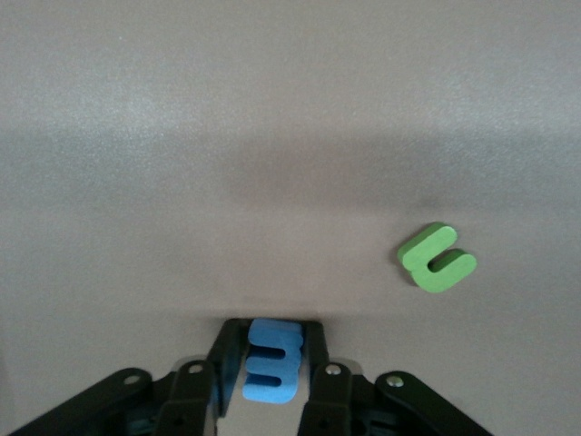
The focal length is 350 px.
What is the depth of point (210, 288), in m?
0.153
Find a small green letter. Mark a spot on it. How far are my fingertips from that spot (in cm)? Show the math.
Where the fingertips would meet: at (271, 355), depth ≈ 16.4 cm
Small green letter: at (437, 277), depth ≈ 14.2 cm
Ahead = object depth - fingertip depth = 14.2 - 16.4 = -2.2 cm
Right of the fingertips ≈ 6.8 cm
Down from the fingertips ≈ -4.0 cm
Straight-line distance = √(ahead² + right² + down²) = √((-2.2)² + 6.8² + (-4.0)²) = 8.2 cm
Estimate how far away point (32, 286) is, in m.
0.155
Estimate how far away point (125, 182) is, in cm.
14.5
